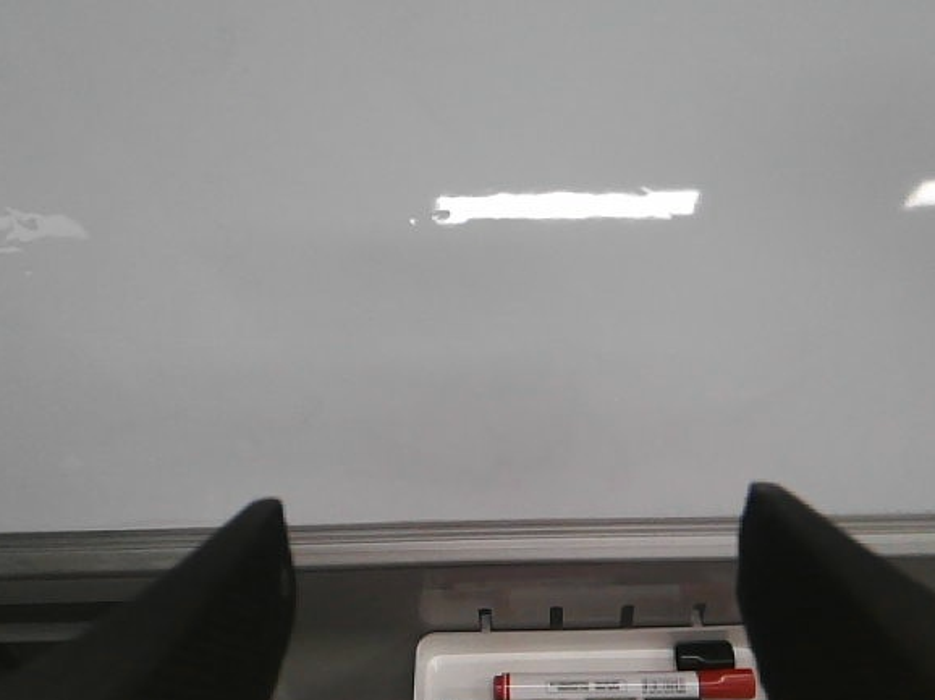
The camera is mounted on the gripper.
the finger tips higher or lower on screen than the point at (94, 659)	higher
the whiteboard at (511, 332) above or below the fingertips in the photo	above
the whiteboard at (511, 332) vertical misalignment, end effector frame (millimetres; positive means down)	44
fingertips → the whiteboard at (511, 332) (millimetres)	212
